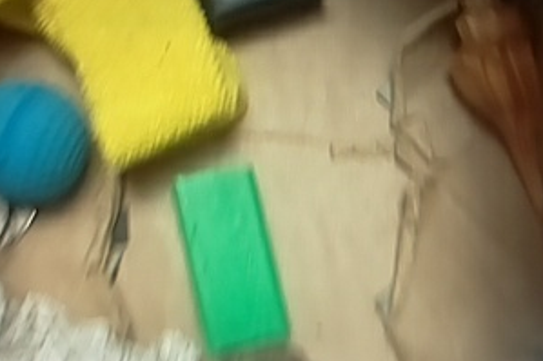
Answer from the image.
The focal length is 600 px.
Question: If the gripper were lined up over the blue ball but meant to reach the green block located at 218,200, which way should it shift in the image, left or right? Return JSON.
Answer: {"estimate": "right"}

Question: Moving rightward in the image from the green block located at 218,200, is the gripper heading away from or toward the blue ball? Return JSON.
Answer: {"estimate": "away from"}

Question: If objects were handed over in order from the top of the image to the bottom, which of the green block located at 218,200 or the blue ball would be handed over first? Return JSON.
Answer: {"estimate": "the blue ball"}

